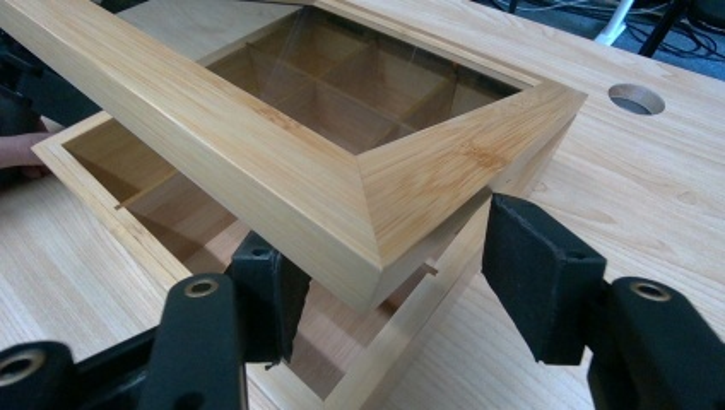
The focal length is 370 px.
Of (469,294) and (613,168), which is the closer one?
(469,294)

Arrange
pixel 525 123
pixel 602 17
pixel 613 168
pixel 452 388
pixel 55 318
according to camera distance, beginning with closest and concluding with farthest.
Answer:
pixel 525 123
pixel 452 388
pixel 55 318
pixel 613 168
pixel 602 17

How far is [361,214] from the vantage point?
75mm

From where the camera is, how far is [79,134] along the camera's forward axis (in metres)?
0.218

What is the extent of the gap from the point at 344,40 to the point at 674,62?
170.3 centimetres

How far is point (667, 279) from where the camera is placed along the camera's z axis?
0.239 meters

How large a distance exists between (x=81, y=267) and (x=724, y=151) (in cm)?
50.5

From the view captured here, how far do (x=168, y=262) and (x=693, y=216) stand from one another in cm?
34.7

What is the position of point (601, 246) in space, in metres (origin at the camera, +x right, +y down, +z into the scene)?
(0.165, 0.029, 0.255)

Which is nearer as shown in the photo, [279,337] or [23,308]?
[279,337]

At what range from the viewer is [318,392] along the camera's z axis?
197 millimetres

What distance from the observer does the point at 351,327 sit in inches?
8.53

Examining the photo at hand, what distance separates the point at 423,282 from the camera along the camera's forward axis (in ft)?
0.515

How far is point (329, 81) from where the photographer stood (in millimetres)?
259

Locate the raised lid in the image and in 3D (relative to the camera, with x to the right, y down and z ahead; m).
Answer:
(282, 161), at (-0.018, -0.010, 0.083)

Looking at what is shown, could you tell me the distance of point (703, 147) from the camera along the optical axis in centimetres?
31.4

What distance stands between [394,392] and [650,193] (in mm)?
247

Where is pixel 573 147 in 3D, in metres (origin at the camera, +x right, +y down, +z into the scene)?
(0.180, -0.048, 0.314)
